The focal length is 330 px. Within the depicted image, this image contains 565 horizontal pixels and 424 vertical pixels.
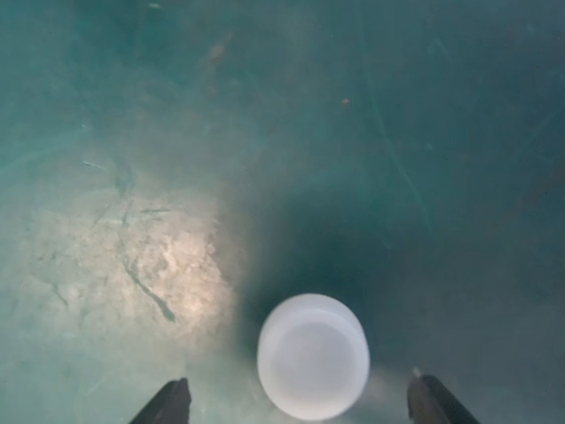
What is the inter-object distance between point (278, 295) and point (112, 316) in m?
0.064

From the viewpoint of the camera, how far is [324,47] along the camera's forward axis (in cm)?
11.8

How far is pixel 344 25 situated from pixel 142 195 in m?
0.093

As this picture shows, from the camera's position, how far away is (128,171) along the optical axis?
0.124 metres

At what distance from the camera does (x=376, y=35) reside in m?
0.118

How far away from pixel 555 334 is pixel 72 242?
18.7cm

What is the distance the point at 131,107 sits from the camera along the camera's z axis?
0.122 meters

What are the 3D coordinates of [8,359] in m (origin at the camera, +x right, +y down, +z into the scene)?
(-0.106, 0.053, 0.132)

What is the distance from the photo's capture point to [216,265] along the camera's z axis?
0.413ft

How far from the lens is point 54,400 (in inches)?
5.22

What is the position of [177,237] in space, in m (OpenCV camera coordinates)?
(-0.039, 0.009, 0.126)

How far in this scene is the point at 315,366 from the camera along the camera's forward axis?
0.376ft

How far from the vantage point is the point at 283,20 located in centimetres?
11.8

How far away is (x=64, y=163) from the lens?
0.125m

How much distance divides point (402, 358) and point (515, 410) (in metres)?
0.049

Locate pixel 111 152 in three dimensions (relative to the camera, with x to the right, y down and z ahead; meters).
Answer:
(-0.062, -0.020, 0.124)

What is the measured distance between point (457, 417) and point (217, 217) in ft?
0.302

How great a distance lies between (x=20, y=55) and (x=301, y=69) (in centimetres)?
10.1
